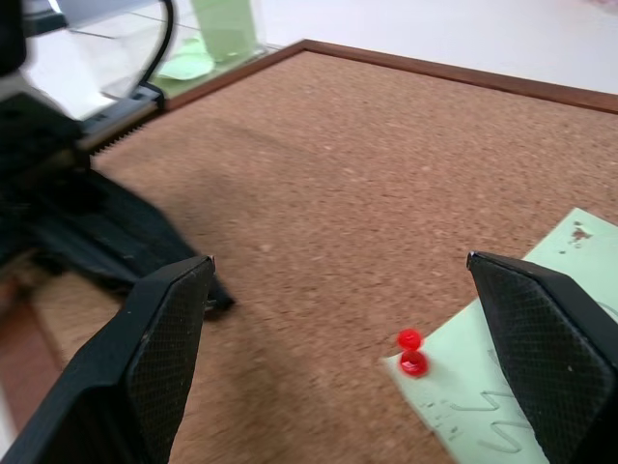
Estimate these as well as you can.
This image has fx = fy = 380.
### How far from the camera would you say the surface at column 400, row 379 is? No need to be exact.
Its depth is about 11 cm.

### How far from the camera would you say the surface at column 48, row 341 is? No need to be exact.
Its depth is about 13 cm.

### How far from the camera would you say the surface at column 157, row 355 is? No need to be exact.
Its depth is about 7 cm.

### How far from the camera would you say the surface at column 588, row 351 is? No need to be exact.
Its depth is about 6 cm.

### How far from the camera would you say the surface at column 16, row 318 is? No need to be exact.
Its depth is about 14 cm.

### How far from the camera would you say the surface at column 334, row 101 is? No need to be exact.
Its depth is about 24 cm.

